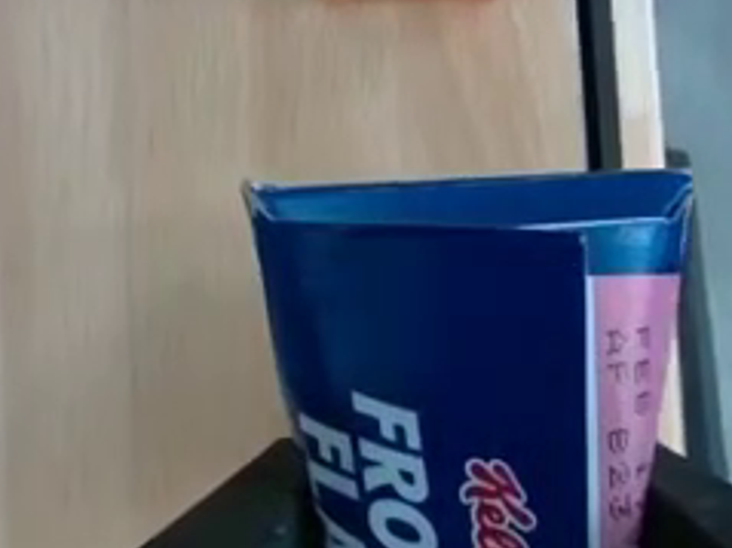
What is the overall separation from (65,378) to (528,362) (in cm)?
15.2

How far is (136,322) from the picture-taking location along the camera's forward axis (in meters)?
0.221

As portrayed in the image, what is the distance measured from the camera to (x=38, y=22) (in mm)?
224

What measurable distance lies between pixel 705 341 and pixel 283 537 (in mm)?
1170

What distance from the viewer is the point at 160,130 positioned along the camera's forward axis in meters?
0.227

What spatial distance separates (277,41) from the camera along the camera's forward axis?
23.4cm

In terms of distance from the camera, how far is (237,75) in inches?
9.12

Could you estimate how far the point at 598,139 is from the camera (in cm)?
25.7

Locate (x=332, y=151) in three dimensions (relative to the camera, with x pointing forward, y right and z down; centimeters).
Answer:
(23.4, -0.8, -2.8)

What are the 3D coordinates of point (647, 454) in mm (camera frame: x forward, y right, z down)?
(93, 27, 17)

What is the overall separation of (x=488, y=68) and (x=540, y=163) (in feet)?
0.085

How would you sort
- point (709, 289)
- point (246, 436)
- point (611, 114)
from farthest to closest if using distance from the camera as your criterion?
point (709, 289) > point (611, 114) > point (246, 436)

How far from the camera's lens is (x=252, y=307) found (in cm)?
22.6

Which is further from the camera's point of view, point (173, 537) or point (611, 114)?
point (611, 114)

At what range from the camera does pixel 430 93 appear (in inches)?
9.43

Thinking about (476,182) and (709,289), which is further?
(709,289)

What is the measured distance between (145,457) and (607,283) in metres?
0.153

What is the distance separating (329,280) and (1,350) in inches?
5.72

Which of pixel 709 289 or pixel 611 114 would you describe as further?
pixel 709 289

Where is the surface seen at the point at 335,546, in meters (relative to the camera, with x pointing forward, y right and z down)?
(0.094, -0.003, 0.026)

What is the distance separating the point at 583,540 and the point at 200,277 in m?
0.149

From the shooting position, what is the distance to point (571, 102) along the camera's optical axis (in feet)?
0.806

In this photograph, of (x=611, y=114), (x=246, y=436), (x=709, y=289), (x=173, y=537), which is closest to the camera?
(x=173, y=537)
